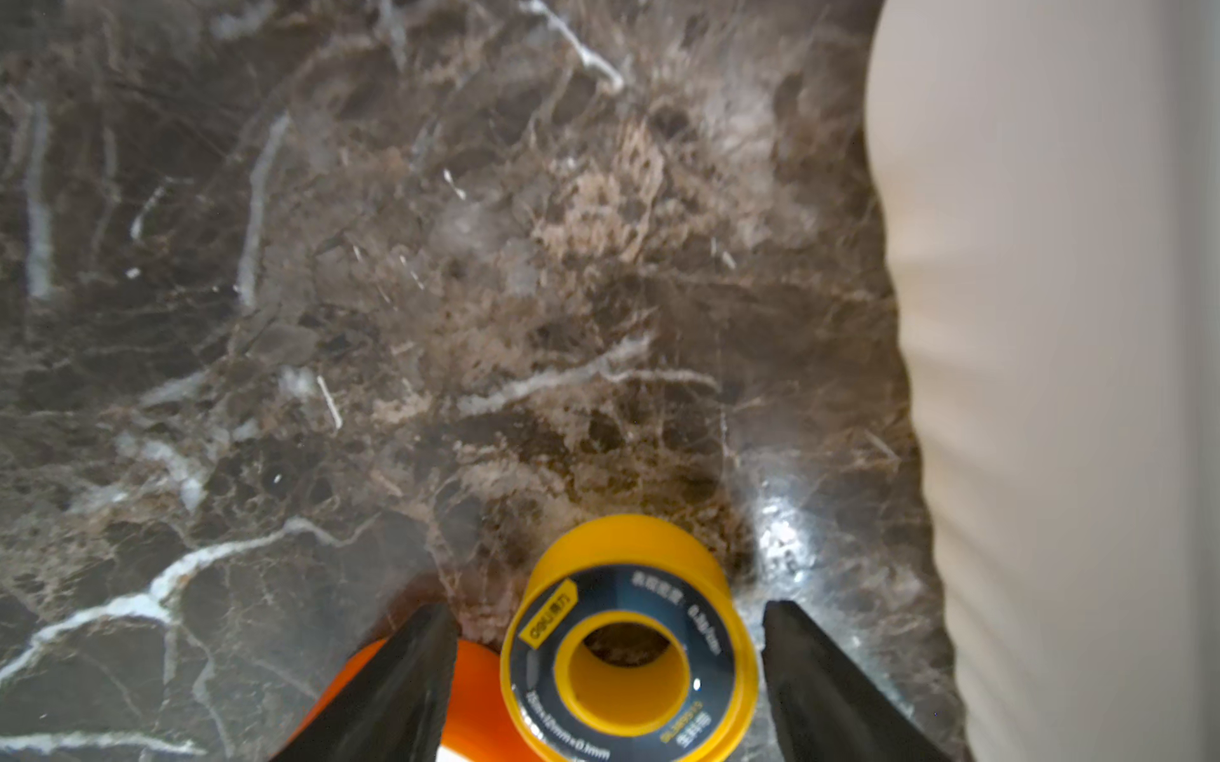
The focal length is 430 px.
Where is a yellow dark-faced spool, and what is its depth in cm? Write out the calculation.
Location: (624, 569)
Edge pixels: (506, 638), (748, 638)
Size in pixels = 748 - 506 = 242 px
True size ≈ 5.2 cm
Depth = focal length × true size / size in pixels = 430 × 5.2 / 242 = 9.2 cm
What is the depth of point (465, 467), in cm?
10.5
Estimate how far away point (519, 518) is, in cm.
10.7
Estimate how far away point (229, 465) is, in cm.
10.9
